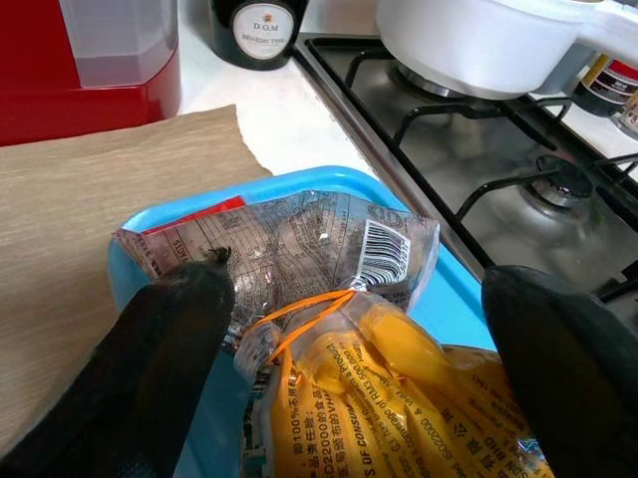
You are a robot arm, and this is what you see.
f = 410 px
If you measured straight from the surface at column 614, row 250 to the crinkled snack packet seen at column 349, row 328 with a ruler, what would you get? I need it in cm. 32.5 cm.
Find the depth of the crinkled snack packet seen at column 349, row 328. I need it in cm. 9.8 cm.
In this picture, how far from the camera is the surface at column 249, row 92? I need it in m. 0.372 m.
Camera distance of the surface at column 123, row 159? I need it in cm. 26.1 cm.
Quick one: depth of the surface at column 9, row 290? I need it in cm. 19.4 cm.
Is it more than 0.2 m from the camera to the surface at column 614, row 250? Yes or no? Yes.
